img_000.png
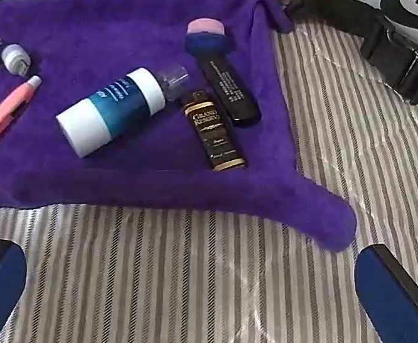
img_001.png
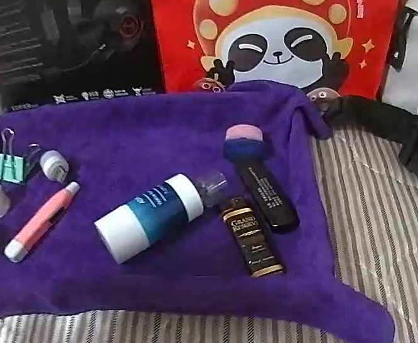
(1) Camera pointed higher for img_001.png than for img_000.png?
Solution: yes
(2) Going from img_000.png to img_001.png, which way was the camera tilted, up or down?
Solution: up
